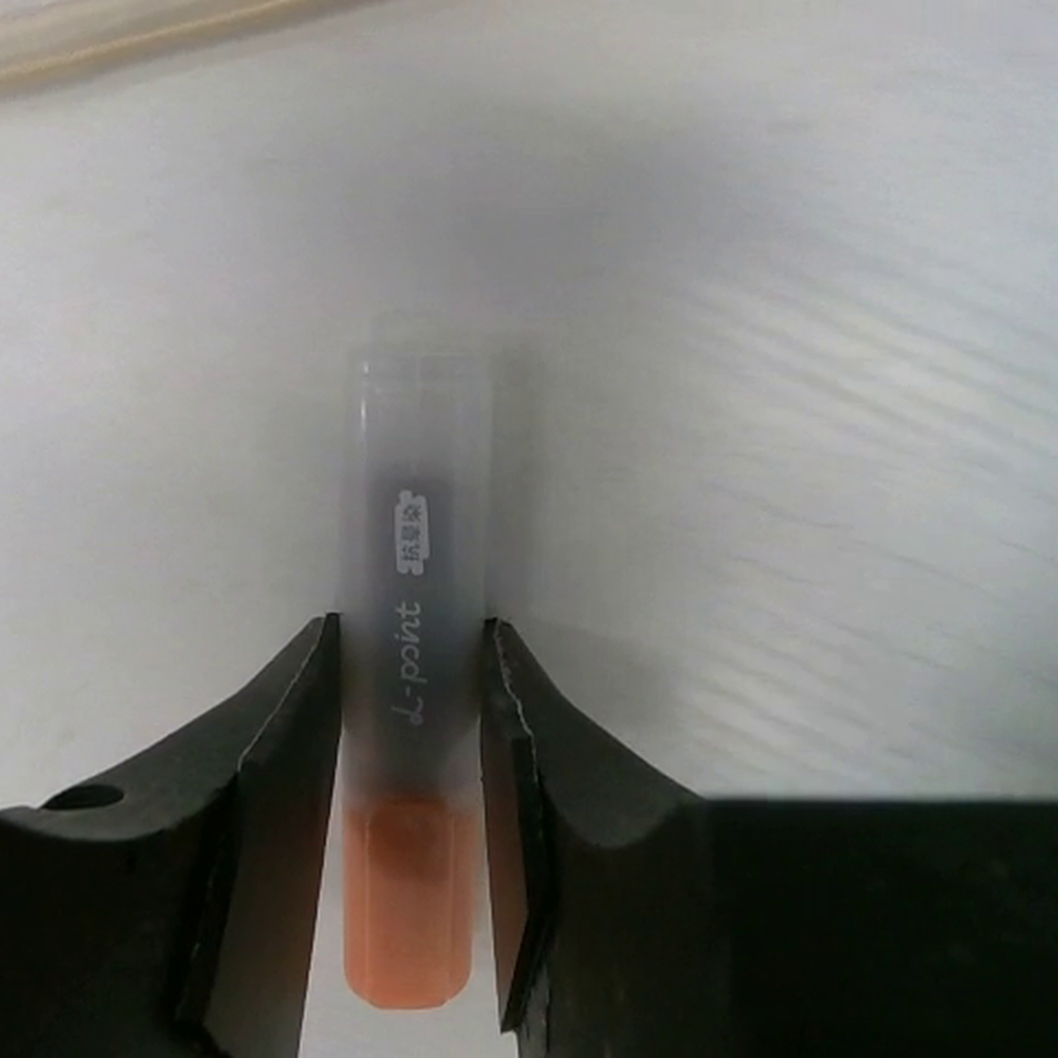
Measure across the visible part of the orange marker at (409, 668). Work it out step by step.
True span ≈ 11.2 cm
Edge pixels: (400, 1008), (419, 354)
Apparent span = √((419 - 400)² + (1008 - 354)²) = 654 px
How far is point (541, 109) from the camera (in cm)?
12.4
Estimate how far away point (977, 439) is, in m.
0.127
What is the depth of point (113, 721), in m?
0.171
